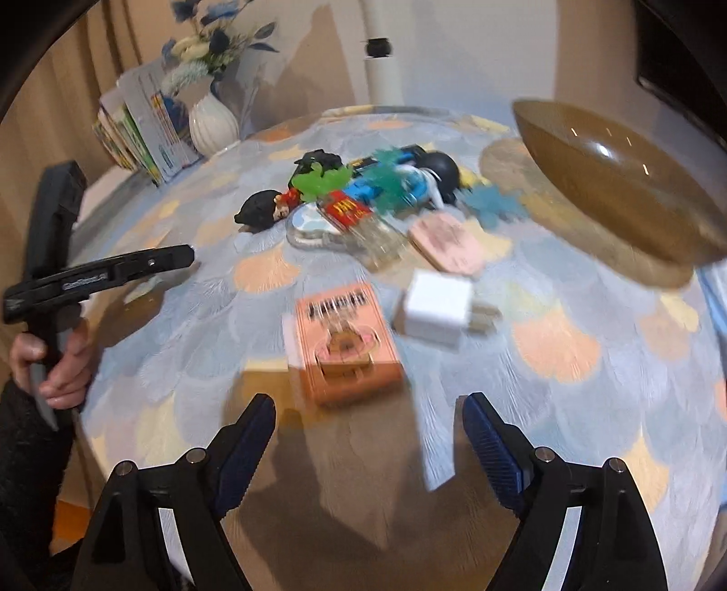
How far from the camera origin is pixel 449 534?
8.3 centimetres

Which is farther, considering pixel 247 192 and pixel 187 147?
pixel 187 147

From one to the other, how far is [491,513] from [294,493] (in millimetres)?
83

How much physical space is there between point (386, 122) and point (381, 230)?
242mm

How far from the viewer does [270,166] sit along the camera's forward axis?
30.1 cm

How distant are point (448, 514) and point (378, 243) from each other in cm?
14.3

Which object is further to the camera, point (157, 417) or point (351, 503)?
point (157, 417)

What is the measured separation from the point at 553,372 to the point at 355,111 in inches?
15.87

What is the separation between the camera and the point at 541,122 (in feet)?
0.68

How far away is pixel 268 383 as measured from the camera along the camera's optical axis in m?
0.14

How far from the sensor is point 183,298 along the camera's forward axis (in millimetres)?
184

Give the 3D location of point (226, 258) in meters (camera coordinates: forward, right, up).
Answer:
(0.202, -0.113, 0.049)

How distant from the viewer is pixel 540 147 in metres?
0.15

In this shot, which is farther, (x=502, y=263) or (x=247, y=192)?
(x=247, y=192)

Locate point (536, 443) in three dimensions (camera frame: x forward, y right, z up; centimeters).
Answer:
(9.8, 7.5, -5.4)

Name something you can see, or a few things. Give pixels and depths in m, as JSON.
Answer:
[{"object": "white charger", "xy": [436, 314], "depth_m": 0.121}, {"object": "orange box", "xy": [345, 339], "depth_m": 0.122}]

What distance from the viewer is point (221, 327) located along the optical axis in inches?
6.33

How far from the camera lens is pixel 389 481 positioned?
0.10m
